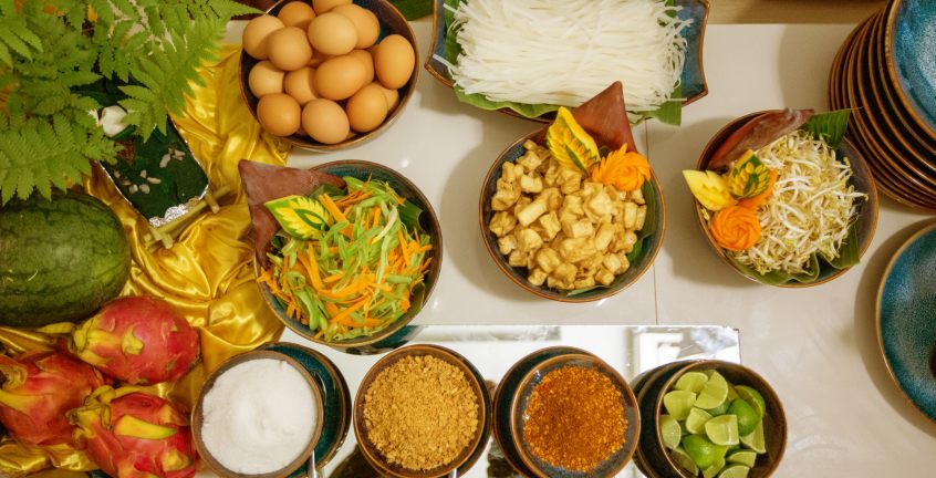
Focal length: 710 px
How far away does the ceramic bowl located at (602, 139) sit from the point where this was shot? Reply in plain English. Somewhere near 31.3 in.
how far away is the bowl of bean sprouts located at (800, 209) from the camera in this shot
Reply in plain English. It's 31.6 in away.
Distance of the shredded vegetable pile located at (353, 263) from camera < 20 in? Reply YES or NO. NO
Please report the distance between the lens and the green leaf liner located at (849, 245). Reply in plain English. 31.1 in.
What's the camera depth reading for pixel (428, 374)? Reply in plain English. Close to 29.8 in.
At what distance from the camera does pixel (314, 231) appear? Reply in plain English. 30.0 in or so.
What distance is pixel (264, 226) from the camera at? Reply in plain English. I'd say 29.7 in.
